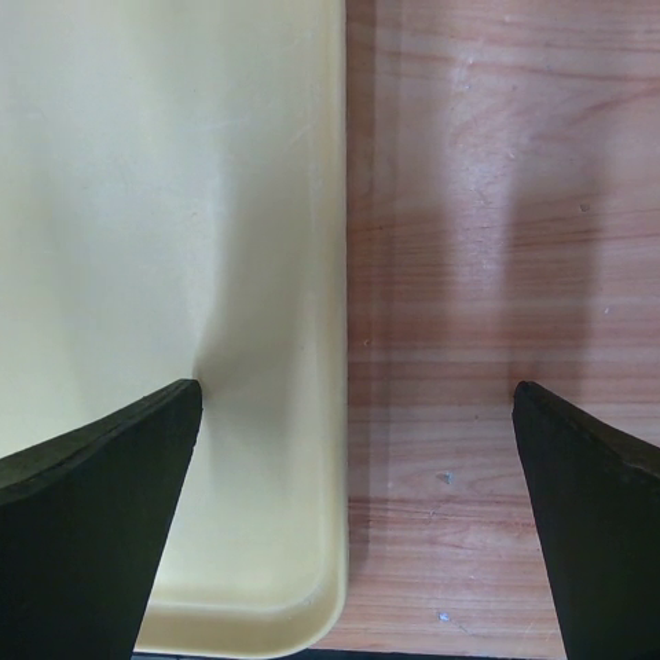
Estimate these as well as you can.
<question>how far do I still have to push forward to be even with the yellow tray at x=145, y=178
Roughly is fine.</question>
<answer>Roughly 3 cm.</answer>
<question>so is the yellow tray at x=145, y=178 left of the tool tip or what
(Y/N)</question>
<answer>Y</answer>
